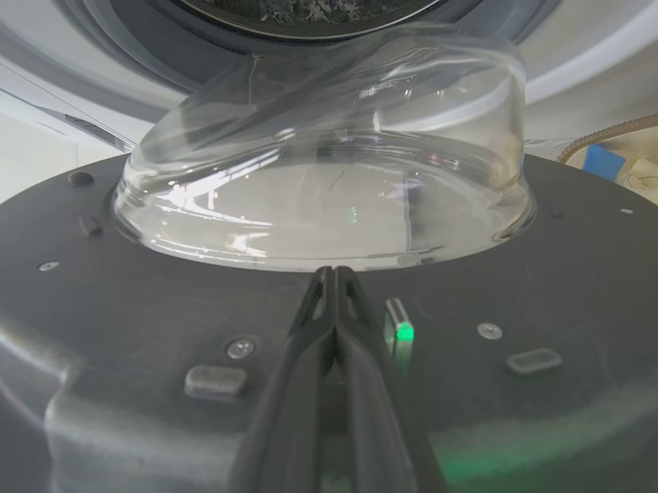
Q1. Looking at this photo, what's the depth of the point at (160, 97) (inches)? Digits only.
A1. 11.8

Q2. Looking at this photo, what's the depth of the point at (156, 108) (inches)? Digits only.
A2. 12.4

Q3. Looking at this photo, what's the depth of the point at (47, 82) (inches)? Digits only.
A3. 10.1

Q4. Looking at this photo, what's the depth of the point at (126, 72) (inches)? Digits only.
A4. 10.4

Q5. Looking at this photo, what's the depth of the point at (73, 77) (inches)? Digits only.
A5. 10.2

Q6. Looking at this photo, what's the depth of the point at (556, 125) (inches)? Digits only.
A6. 15.5

